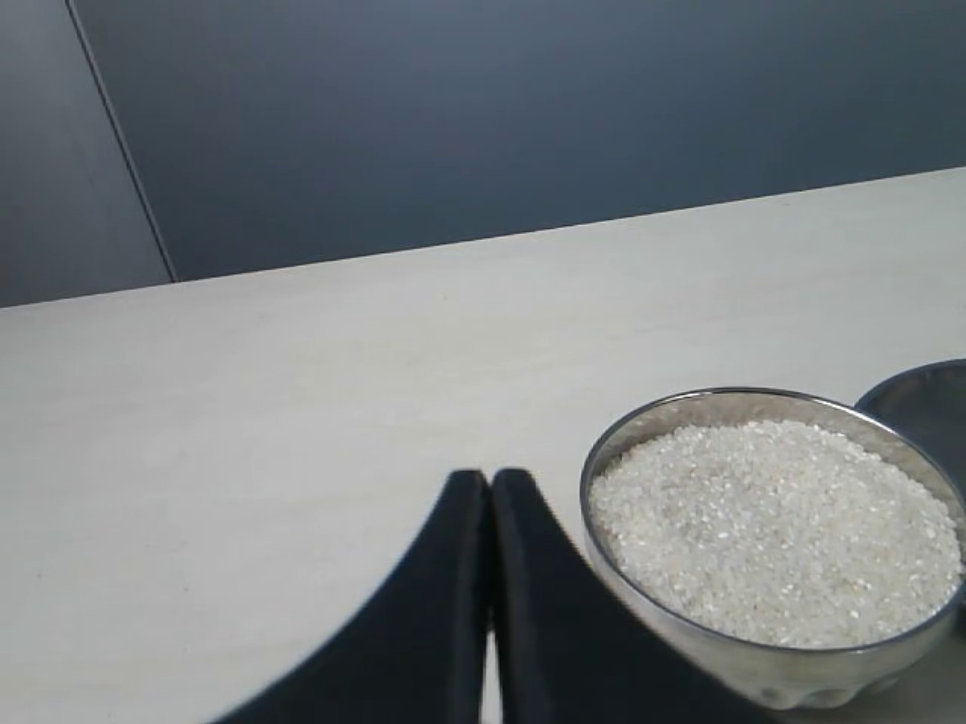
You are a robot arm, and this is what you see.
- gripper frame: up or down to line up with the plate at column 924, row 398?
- Down
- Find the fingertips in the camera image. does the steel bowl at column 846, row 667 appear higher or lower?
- Lower
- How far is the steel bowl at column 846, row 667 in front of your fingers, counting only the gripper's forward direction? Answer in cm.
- About 7.5 centimetres
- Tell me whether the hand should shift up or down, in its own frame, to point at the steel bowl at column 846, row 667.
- Down
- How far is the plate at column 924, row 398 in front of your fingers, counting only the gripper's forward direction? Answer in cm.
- About 26.2 centimetres
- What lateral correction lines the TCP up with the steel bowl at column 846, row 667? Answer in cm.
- Right 10.8 centimetres
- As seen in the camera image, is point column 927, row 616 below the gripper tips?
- Yes
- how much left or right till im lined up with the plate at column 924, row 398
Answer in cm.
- Right 23.6 centimetres
